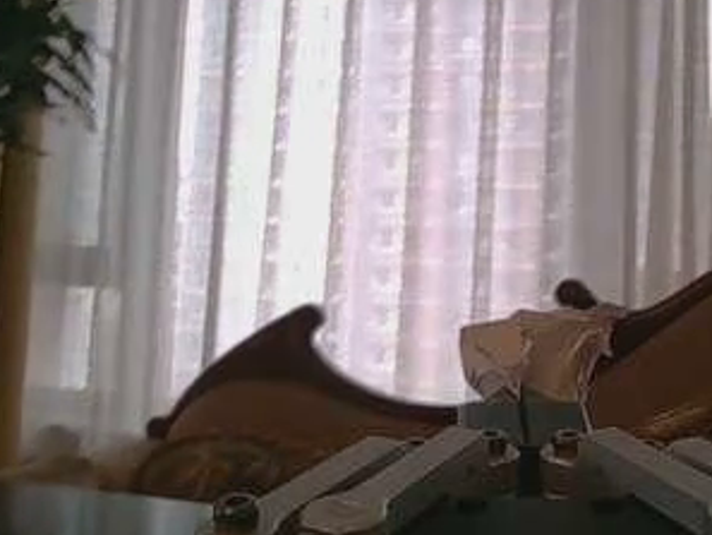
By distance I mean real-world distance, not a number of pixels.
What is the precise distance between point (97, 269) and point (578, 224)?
1447 millimetres

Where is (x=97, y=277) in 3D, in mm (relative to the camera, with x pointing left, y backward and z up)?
(763, -2919, -23)

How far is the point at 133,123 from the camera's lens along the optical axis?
9.437 ft

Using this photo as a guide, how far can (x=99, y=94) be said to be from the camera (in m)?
2.921

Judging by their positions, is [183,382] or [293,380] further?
[183,382]

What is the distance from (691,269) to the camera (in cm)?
229.5

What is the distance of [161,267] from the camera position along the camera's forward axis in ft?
9.239

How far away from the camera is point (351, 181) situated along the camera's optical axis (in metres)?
2.618

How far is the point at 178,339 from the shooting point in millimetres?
2784

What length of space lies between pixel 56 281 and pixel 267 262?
0.715 m

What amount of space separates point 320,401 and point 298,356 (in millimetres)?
112

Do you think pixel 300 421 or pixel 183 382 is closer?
pixel 300 421

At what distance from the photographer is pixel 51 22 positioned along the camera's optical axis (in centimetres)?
226.2

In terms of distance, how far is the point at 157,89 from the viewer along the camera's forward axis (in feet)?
9.343

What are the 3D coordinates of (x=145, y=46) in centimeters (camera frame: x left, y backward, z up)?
(62.8, -287.6, 66.8)

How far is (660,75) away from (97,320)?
69.92 inches

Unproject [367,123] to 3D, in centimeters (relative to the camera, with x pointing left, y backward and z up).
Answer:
(-3.7, -260.6, 40.2)

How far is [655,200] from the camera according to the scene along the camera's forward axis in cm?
233.8

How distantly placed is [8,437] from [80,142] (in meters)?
0.888

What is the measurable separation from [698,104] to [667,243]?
369 millimetres
